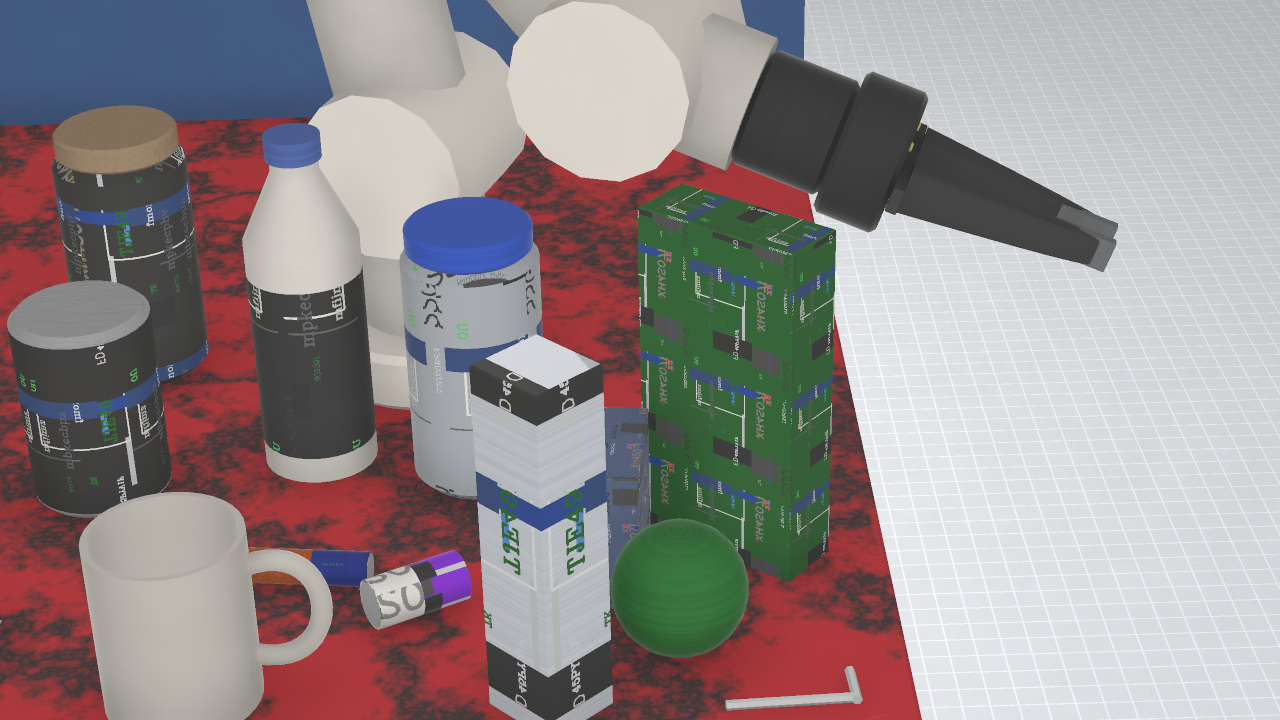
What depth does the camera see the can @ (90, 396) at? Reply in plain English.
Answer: Maybe 119.8 centimeters.
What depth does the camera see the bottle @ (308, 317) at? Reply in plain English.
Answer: Maybe 121.6 centimeters.
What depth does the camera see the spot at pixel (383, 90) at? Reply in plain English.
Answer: Maybe 126.0 centimeters.
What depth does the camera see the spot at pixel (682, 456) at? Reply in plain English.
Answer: Maybe 118.1 centimeters.
